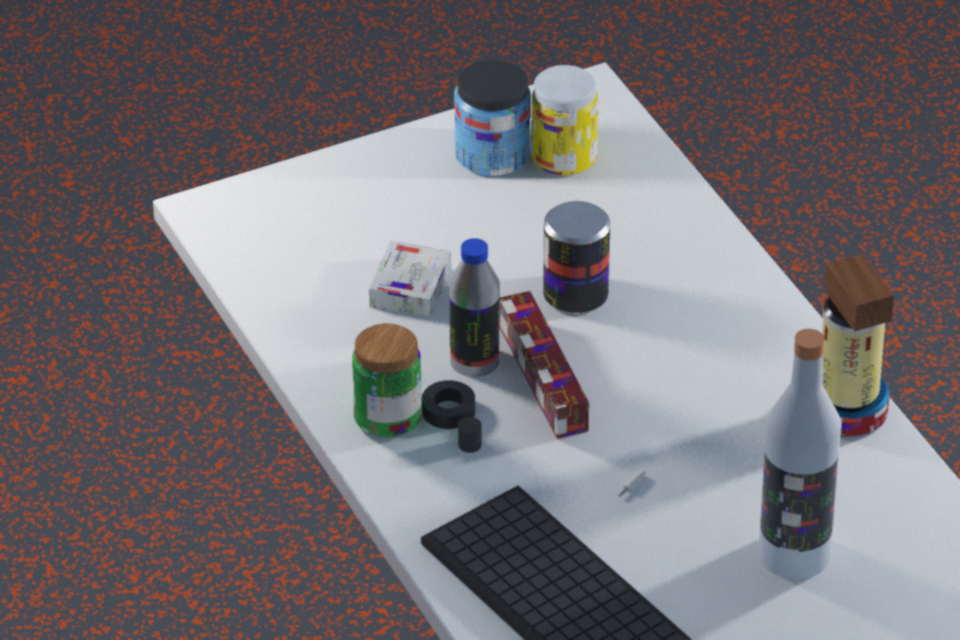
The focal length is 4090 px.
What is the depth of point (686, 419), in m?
4.438
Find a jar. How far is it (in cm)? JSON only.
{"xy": [386, 380], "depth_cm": 435.4}
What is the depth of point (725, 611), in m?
4.217
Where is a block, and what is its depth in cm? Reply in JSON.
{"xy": [858, 292], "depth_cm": 430.0}
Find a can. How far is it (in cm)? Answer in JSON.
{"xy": [576, 257], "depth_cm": 450.9}
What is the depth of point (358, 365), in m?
4.367
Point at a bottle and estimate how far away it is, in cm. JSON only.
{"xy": [474, 312], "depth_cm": 442.7}
